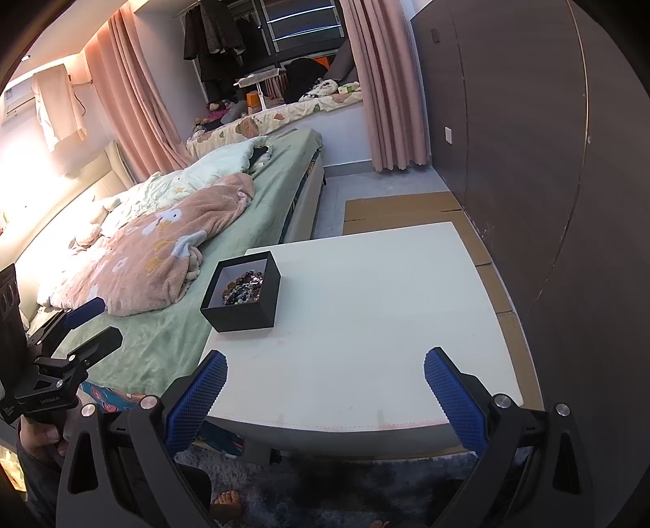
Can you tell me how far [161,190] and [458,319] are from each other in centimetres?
140.7

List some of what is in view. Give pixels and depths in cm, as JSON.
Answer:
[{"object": "box", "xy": [243, 313], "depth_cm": 35.3}, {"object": "dark rug", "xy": [345, 487], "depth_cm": 47.9}, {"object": "beads", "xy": [242, 289], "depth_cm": 40.8}]

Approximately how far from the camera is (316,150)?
61.75 inches

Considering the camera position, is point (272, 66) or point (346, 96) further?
point (272, 66)

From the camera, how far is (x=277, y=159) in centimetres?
108.4

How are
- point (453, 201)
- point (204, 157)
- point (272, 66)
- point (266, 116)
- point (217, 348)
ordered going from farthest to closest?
point (272, 66)
point (266, 116)
point (453, 201)
point (204, 157)
point (217, 348)

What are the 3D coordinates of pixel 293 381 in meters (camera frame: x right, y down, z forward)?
(-0.040, 0.133, 0.301)

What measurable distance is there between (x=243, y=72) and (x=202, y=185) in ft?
6.780

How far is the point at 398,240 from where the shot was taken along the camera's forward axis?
451 mm

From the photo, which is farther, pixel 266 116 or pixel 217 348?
pixel 266 116

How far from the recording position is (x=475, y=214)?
104.1 cm

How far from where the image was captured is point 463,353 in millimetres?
265

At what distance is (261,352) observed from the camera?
1.134 ft

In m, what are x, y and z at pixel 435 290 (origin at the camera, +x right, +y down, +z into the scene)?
(0.165, 0.018, 0.348)

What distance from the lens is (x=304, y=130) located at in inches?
59.12

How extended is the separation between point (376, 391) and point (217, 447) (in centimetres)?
35.9

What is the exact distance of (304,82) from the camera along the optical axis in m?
1.611

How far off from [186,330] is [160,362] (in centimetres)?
8.2
